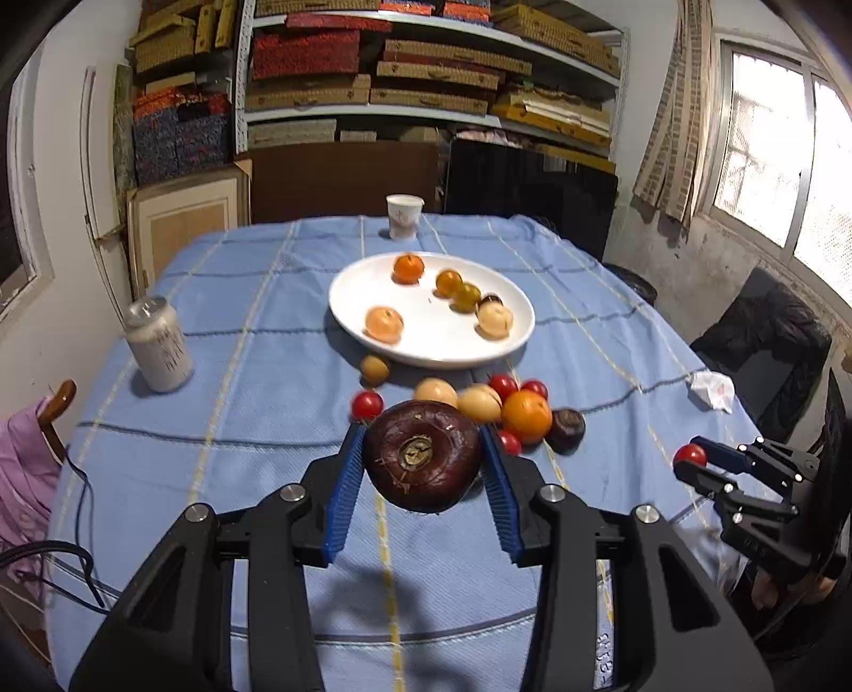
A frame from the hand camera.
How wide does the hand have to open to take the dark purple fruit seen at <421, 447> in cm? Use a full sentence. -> The dark purple fruit seen at <421, 447> measures 4.0 cm across.
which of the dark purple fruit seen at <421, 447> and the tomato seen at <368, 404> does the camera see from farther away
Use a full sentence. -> Between the dark purple fruit seen at <421, 447> and the tomato seen at <368, 404>, the one lying at greater depth is the tomato.
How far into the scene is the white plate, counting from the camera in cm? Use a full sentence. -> The depth of the white plate is 38.2 cm.
